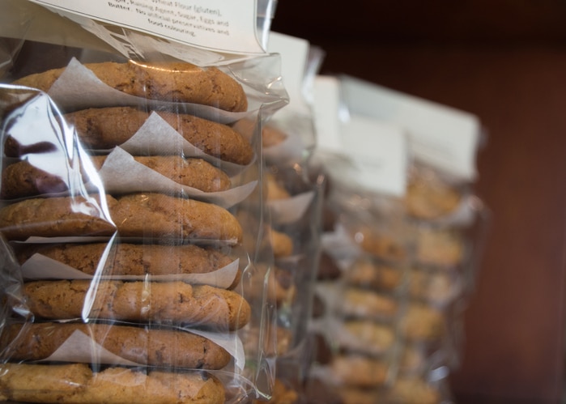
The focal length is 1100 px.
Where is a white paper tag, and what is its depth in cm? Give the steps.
Pixel: (421, 125)
Edges: (340, 79), (474, 155)
Apparent span = √((474 - 340)² + (155 - 79)²) = 154 px
Physical span ≈ 8.5 cm
Distance = focal length × physical span / apparent span = 1100 × 8.5 / 154 = 60.7 cm
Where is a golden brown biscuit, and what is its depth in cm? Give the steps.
Pixel: (128, 124)
Edges: (9, 129), (249, 143)
Apparent span = √((249 - 9)² + (143 - 129)²) = 240 px
Physical span ≈ 7.3 cm
Distance = focal length × physical span / apparent span = 1100 × 7.3 / 240 = 33.5 cm
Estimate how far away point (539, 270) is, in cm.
65.7
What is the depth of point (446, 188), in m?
0.618
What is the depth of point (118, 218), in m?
0.325
